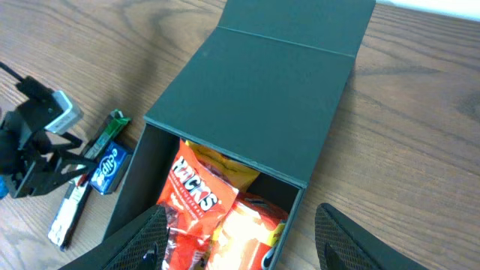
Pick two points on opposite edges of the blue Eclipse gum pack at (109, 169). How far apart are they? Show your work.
Physical size ≈ 7.7 cm
Edges: (98, 191), (122, 147)
Size in pixels = √((122 − 98)² + (191 − 147)²) = 50 px
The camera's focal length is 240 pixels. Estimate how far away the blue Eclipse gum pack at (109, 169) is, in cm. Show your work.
Distance = focal length × physical size / size in pixels = 240 × 7.7 / 50 = 37.0 cm
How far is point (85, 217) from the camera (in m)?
0.402
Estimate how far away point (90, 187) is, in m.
0.396
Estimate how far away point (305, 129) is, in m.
0.255
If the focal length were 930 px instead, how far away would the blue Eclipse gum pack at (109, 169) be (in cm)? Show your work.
Distance = focal length × physical size / size in pixels = 930 × 7.7 / 50 = 143.2 cm
